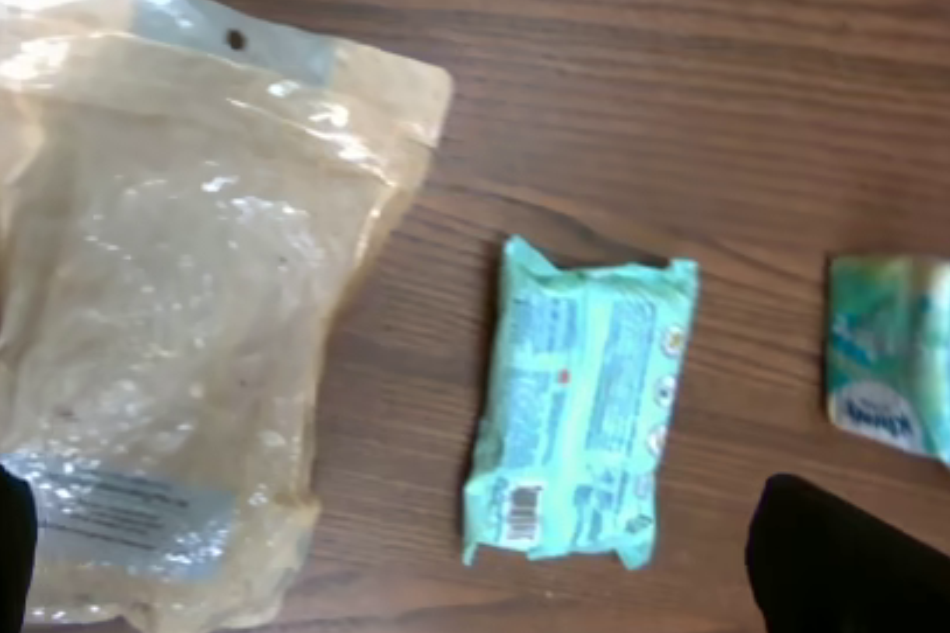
- To center the gripper on the teal packet near column 596, row 321, go left or right?
[A] right
[B] left
- A
- Measured only along the gripper's pointing direction, how far away from the fingertips is the teal packet near column 596, row 321?
[A] 81 mm
[B] 169 mm
- B
